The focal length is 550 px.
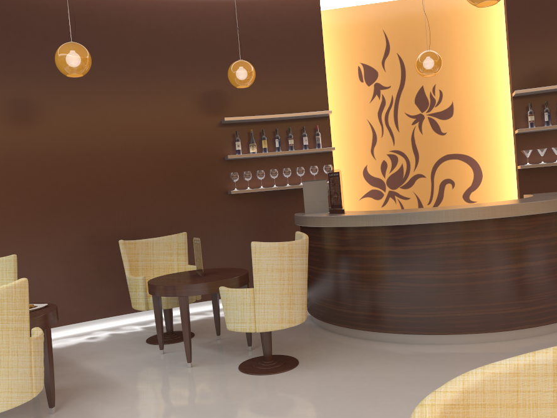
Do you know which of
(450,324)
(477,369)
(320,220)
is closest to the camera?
(477,369)

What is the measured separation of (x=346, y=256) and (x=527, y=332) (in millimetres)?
1584

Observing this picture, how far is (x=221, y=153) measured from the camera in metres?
6.77

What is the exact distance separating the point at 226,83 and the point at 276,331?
3.13 metres

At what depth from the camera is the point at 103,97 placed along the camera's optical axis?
20.5 ft

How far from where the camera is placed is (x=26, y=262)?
19.1 feet

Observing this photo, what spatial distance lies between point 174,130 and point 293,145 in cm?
144

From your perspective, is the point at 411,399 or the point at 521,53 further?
the point at 521,53

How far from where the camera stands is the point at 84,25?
20.2 ft

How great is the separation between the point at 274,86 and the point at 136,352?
3.61m

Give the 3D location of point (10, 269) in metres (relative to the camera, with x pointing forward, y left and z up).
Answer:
(4.68, 2.27, -0.52)

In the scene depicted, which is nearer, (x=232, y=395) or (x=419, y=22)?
(x=232, y=395)

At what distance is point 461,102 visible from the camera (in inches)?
294

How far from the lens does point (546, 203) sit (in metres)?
4.42

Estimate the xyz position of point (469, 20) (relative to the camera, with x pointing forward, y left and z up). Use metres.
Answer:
(7.40, -2.55, 2.52)

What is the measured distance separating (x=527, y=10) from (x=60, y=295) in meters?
6.26

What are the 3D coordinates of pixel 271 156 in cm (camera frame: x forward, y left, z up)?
(691, 9, 65)

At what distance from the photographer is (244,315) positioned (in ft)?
13.2

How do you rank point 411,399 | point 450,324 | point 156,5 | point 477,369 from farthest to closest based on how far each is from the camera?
point 156,5 > point 450,324 > point 411,399 > point 477,369

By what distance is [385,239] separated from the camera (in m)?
4.61

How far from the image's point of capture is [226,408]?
3.53m

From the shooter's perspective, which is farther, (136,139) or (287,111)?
(287,111)

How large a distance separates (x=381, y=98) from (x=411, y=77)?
0.50m
